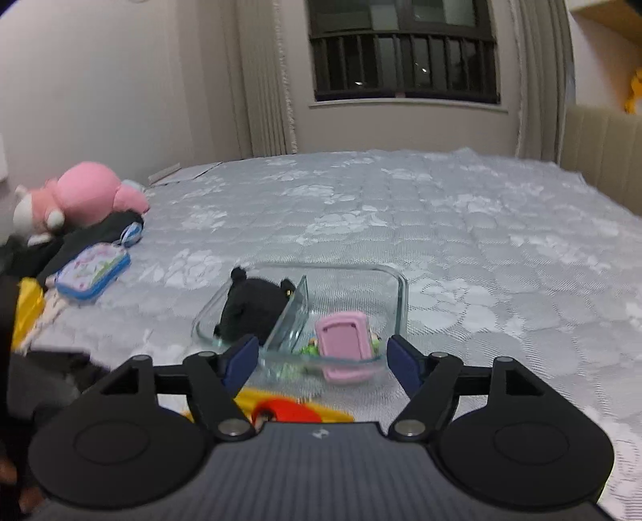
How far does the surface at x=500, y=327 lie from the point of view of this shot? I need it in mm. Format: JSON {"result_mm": 281}
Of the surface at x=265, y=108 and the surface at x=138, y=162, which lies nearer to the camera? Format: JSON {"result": "surface at x=138, y=162"}
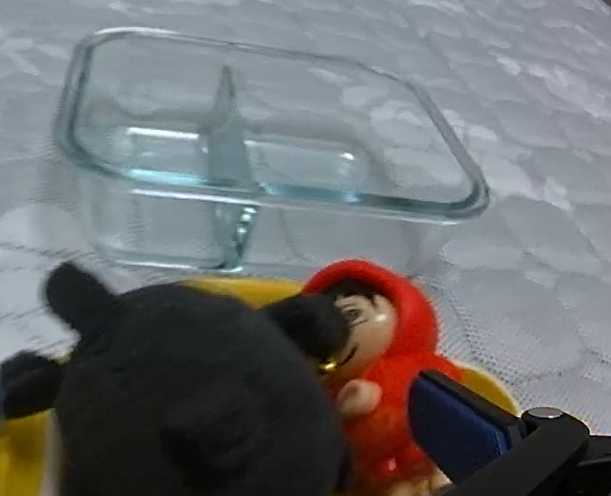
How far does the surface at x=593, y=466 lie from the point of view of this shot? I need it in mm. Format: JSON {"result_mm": 86}
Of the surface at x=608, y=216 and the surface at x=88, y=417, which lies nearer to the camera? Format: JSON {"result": "surface at x=88, y=417"}
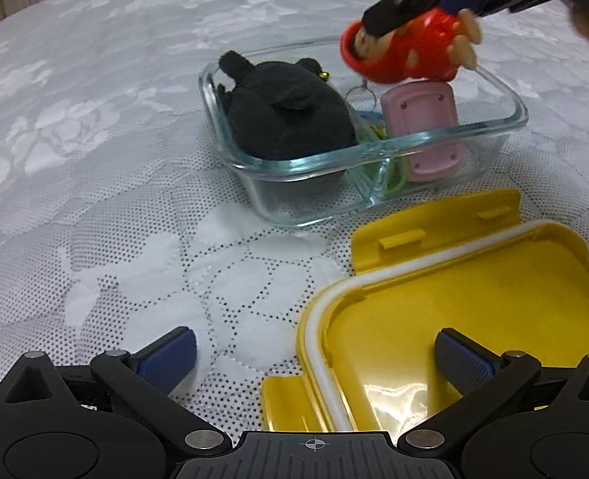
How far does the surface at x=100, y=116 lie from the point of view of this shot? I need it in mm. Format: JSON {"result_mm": 285}
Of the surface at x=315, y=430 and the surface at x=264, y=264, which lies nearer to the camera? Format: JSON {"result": "surface at x=315, y=430"}
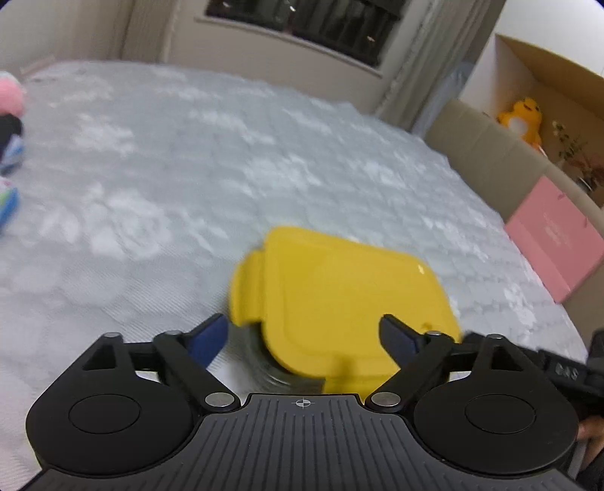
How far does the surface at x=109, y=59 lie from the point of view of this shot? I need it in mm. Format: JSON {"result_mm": 1193}
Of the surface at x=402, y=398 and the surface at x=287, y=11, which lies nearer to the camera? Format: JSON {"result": "surface at x=402, y=398"}
